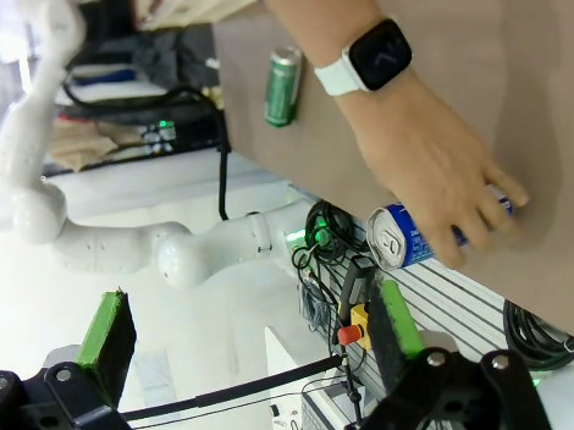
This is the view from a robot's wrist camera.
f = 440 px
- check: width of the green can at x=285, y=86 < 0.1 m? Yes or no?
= Yes.
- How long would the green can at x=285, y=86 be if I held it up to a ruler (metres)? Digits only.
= 0.135
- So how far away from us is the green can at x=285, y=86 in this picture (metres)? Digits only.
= 0.691
